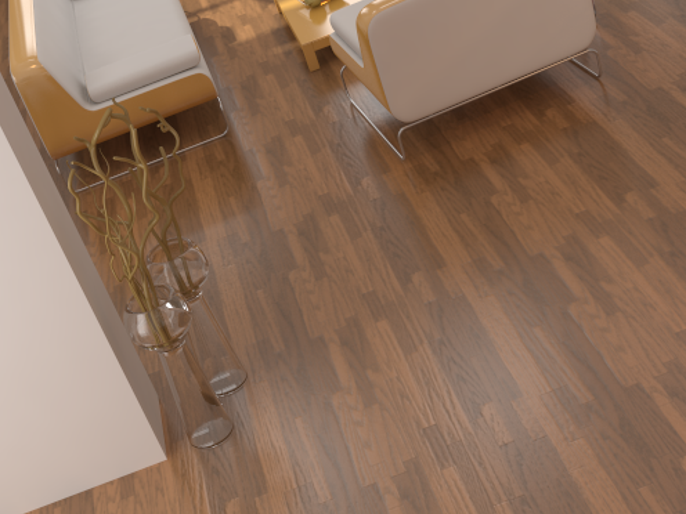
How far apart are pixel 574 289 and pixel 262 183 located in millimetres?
1719

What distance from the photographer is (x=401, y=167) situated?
4.97 m

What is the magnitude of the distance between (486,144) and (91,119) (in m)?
1.82

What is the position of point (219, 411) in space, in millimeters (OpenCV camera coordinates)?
(-385, 480, 3805)

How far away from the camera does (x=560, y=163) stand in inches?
182

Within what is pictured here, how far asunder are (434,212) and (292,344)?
2.71ft

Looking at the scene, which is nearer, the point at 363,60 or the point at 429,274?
the point at 429,274

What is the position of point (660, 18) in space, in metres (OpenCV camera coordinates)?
(1.39, -1.04, 5.40)

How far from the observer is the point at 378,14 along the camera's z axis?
4651mm

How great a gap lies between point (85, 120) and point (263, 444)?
2314 millimetres

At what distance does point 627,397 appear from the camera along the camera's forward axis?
136 inches

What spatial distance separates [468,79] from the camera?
4878 millimetres

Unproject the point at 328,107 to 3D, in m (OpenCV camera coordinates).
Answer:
(-0.07, -0.69, 5.66)

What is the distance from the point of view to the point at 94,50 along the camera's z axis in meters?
6.13

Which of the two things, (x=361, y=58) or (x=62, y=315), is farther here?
(x=361, y=58)

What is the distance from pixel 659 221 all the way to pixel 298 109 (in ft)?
6.95

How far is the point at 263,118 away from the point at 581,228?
2023mm

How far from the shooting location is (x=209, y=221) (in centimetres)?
507

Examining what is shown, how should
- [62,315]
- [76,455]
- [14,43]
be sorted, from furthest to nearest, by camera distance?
[14,43], [76,455], [62,315]

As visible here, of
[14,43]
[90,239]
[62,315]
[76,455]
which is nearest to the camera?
[62,315]

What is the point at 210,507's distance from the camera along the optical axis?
11.8 ft

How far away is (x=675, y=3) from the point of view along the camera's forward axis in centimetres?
549
